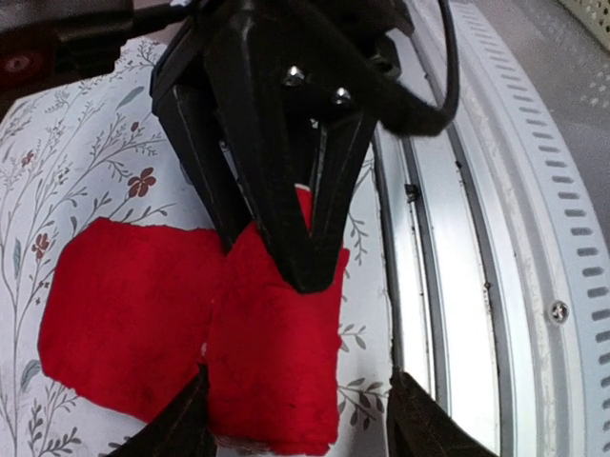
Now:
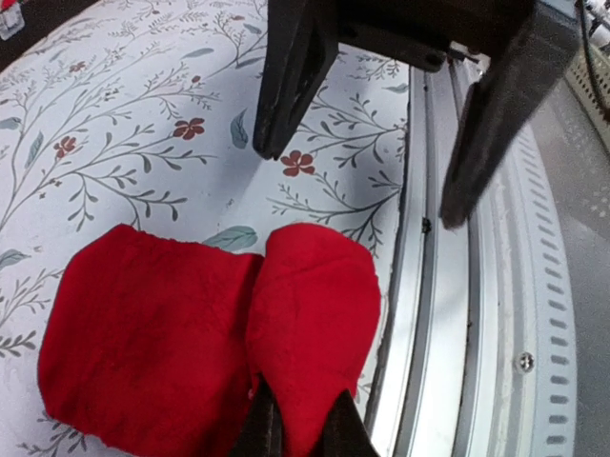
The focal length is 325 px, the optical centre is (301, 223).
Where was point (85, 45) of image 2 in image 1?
[28, 132]
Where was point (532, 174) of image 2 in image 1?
[516, 89]
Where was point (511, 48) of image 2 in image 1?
moved
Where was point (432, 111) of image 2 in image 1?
hidden
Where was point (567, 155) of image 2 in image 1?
[548, 53]
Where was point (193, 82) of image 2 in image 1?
[133, 130]
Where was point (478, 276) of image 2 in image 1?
[485, 231]
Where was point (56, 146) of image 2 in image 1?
[33, 247]
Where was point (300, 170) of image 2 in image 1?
hidden
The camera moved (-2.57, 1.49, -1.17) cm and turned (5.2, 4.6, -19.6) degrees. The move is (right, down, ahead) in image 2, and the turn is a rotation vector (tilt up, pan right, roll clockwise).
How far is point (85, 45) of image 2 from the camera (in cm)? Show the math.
In image 1: (28, 132)
Lens distortion: too large to triangulate
Estimated depth: about 19.7 cm
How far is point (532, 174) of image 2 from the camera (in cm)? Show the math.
In image 1: (516, 89)
Lens distortion: too large to triangulate
Estimated depth: about 20.5 cm
